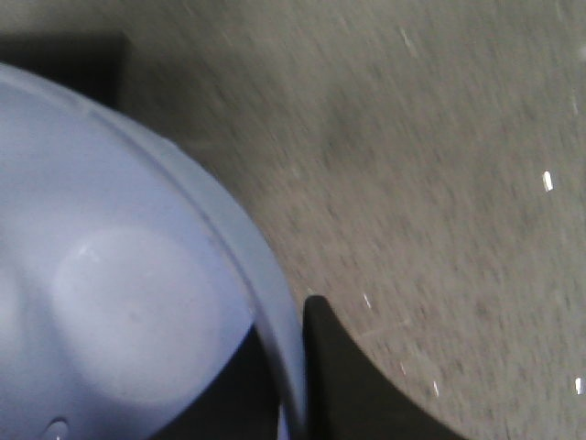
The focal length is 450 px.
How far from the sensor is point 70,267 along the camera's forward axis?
156mm

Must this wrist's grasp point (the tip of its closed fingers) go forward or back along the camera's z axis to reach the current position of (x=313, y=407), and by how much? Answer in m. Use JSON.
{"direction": "back", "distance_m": 0.036}

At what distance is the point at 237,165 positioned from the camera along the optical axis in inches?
12.40

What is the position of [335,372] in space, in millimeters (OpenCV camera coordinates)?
(7, 29, 80)

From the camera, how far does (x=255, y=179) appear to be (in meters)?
0.31

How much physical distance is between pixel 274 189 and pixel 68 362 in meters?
0.18

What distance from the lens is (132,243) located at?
15.5cm

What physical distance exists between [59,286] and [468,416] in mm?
244

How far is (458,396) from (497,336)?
0.145 feet

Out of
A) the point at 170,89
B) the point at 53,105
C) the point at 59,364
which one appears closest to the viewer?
the point at 53,105

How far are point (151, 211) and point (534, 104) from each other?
0.883 feet

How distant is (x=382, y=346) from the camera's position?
0.29 metres

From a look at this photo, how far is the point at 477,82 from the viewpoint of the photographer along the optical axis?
12.19 inches

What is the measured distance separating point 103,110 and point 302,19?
23.9cm

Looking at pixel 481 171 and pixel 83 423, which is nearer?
pixel 83 423

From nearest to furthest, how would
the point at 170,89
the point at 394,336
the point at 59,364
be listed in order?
1. the point at 59,364
2. the point at 394,336
3. the point at 170,89

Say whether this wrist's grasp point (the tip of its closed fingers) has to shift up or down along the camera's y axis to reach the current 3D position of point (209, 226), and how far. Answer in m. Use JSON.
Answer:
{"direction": "up", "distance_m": 0.026}

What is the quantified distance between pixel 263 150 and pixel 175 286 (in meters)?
0.18

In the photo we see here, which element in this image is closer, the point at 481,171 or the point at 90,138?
the point at 90,138

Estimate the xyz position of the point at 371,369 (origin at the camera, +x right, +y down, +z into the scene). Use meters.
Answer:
(0.013, 0.029, 0.081)

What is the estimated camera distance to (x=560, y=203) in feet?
0.96

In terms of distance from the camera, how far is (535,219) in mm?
292

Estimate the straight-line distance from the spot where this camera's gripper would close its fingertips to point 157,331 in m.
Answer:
0.06

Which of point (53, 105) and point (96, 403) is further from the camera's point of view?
point (96, 403)

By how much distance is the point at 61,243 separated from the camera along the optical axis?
6.09 inches

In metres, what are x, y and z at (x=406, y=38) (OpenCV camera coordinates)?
(0.078, -0.122, 0.320)

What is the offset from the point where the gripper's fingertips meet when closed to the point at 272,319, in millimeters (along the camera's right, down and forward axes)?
(-6, -7, -17)
